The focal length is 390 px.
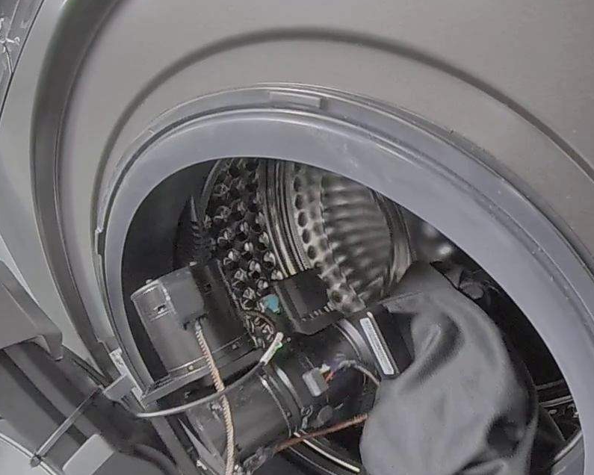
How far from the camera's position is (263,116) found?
0.127 metres

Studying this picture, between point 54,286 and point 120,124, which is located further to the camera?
point 54,286

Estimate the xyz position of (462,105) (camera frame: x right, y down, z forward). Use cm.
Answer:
(4.0, -3.6, 9.5)

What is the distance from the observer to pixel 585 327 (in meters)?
0.086

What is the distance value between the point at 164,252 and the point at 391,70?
0.198 metres

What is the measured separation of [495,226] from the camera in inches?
3.71

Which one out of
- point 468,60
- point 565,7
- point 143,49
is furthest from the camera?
point 143,49

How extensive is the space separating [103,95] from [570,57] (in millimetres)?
193

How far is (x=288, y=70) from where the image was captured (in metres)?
0.123

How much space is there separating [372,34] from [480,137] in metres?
0.041

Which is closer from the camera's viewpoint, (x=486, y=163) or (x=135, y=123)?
(x=486, y=163)

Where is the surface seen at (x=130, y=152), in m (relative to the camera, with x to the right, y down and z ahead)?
(-0.075, -0.040, 0.180)

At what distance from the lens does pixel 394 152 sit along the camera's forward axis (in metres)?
0.105

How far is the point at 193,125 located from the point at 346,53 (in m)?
0.064

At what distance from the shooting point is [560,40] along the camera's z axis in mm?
74

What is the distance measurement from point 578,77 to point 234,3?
0.105 m

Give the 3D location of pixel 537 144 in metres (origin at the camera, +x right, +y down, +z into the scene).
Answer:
(0.057, -0.026, 0.086)

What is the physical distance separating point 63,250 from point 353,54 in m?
0.265

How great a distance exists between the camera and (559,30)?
7.3 cm

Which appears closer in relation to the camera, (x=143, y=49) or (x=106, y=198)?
(x=143, y=49)

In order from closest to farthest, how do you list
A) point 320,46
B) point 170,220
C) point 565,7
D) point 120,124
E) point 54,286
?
1. point 565,7
2. point 320,46
3. point 120,124
4. point 170,220
5. point 54,286

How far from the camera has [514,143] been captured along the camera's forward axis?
89 millimetres

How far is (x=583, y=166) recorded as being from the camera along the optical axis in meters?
0.080
